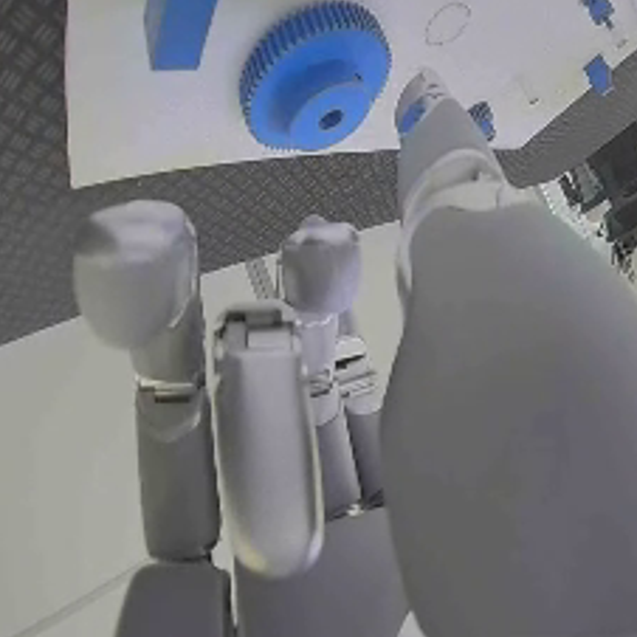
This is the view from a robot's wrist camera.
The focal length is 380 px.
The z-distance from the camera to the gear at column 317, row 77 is 0.119 m.
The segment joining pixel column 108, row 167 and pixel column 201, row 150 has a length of 0.040 m.
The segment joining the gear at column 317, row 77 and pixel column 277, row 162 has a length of 0.084 m.
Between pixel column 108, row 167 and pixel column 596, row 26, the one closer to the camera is pixel column 108, row 167.
